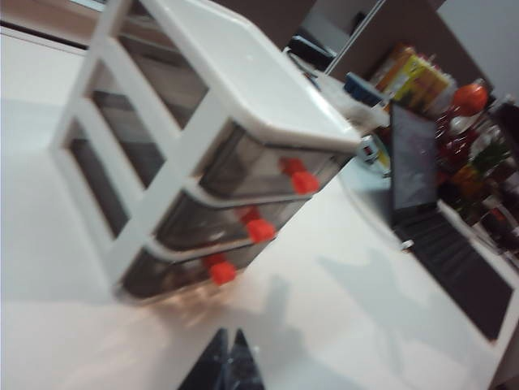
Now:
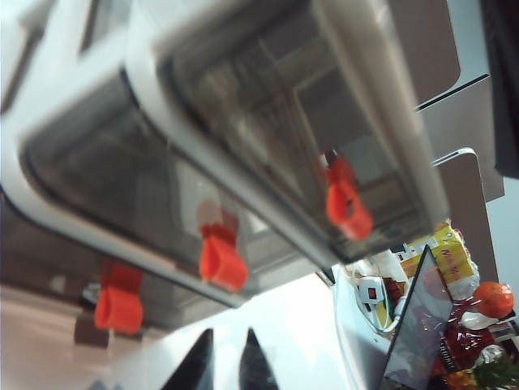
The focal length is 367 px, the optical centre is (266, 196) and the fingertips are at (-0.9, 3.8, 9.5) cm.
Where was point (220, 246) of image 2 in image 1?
[255, 222]
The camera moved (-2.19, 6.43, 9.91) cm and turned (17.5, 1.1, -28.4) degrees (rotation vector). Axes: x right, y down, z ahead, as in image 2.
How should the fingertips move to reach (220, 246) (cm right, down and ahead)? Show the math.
Same point in image 1: (255, 222)
Lens distortion: small
Corrected for the turn = (255, 222) rotated by (-17.5, -1.1, 28.4) degrees = (207, 325)
Parallax in y = 325 - 246 = 79 px
Pixels from centre = 325 - 196 = 129 px
Depth = (focal length * move down - pixels from centre * move ahead) / parallax = (367 * 6.43 - 129 * 9.91) / 79 = (2359.81 - 1278.39) / 79 = 1081.42 / 79 = 13.7 cm
Right of the camera = (x - centre x) * depth / focal length = (220 - 266) * 13.7 / 367 = -1.7 cm
Down from the camera = (y - centre y) * depth / focal length = (246 - 196) * 13.7 / 367 = 1.9 cm
Offset = (right, down, depth) - fingertips = (-1.7, 1.9, 13.7) - (-0.9, 3.8, 9.5) = (-0.8, -1.9, 4.2) cm
Between the fingers? no
